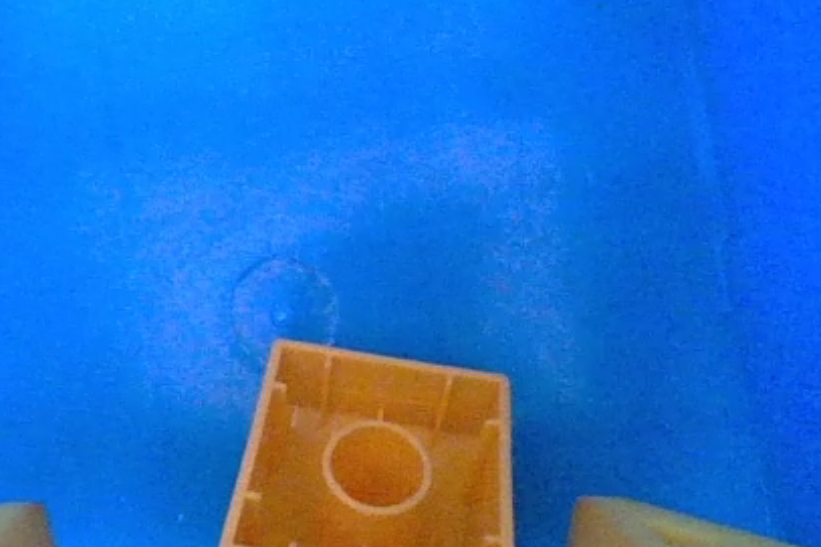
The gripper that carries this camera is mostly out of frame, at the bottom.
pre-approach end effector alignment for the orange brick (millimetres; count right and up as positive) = 7, 3
